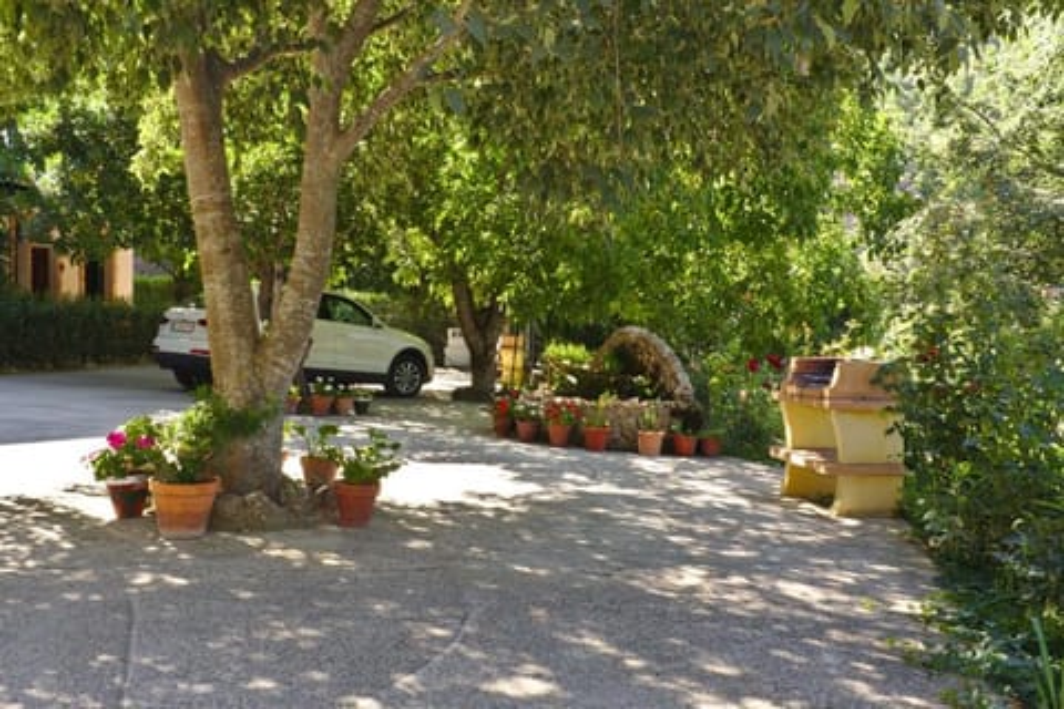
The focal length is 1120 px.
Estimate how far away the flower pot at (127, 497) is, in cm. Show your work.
Edges: (127, 475), (127, 519)
Actual size ≈ 27.5 cm
Apparent size = 519 - 475 = 44 px
Distance from the camera = focal length · actual size / apparent size = 1120 · 27.5 / 44 = 700.0 cm
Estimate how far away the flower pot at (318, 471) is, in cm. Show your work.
Edges: (301, 467), (337, 467)
Actual size ≈ 25.8 cm
Apparent size = 337 - 301 = 36 px
Distance from the camera = focal length · actual size / apparent size = 1120 · 25.8 / 36 = 802.7 cm
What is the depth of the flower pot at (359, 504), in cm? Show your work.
Edges: (332, 489), (380, 489)
Actual size ≈ 30.6 cm
Apparent size = 380 - 332 = 48 px
Distance from the camera = focal length · actual size / apparent size = 1120 · 30.6 / 48 = 714.0 cm
